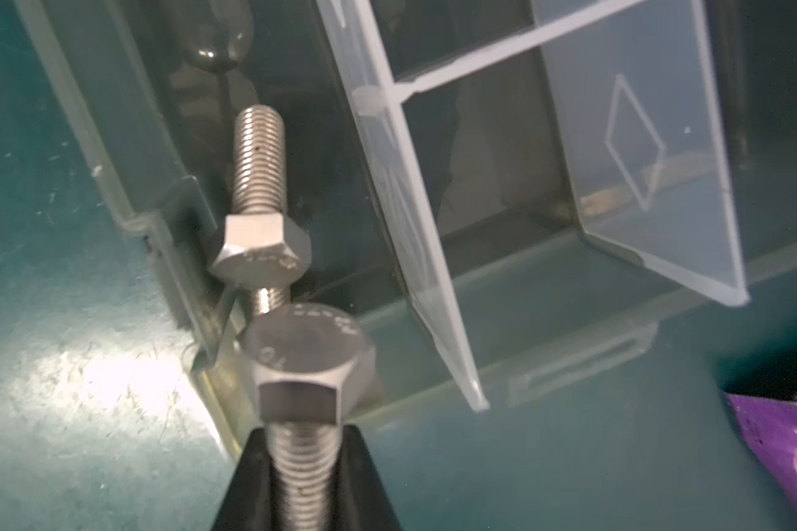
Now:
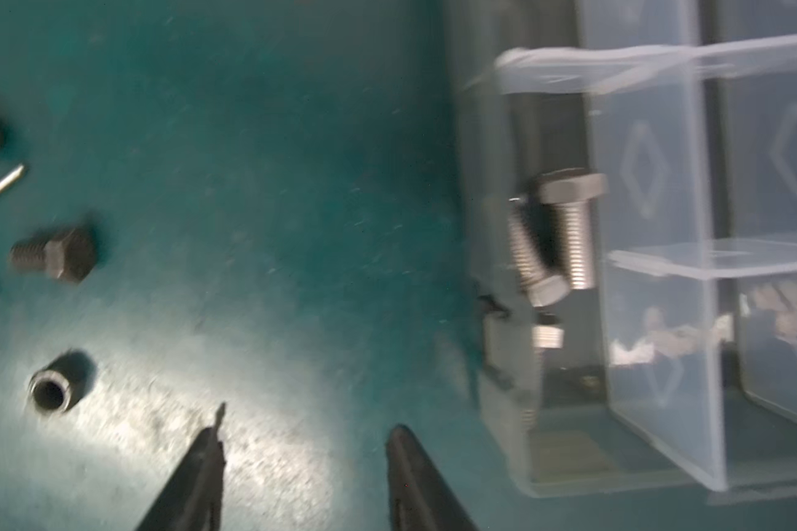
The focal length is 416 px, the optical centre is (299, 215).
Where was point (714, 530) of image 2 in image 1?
[576, 399]
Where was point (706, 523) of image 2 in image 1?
[564, 394]
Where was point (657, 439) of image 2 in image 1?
[438, 340]
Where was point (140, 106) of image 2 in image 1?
out of view
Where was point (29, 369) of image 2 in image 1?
out of view
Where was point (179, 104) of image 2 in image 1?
out of view
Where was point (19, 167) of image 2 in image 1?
out of view
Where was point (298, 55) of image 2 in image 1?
out of view
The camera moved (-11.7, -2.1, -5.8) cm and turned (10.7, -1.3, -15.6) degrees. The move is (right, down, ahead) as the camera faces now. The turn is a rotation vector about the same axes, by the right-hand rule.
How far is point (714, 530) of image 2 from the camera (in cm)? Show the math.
Same point in image 1: (576, 399)
Lens distortion: small, but non-square pixels can throw off triangulation
Depth by eye ≈ 20.3 cm
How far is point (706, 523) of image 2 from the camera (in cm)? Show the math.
Same point in image 1: (564, 394)
Lens distortion: small, but non-square pixels can throw off triangulation
Depth by eye ≈ 20.4 cm
